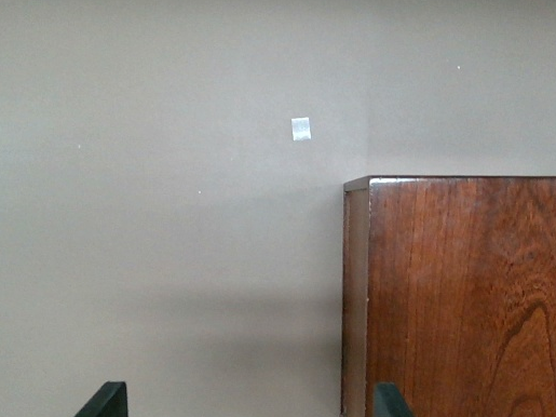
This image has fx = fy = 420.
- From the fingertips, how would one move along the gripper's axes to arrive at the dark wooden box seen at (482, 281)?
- 0.192 metres right / 0.003 metres up / 0.208 metres forward
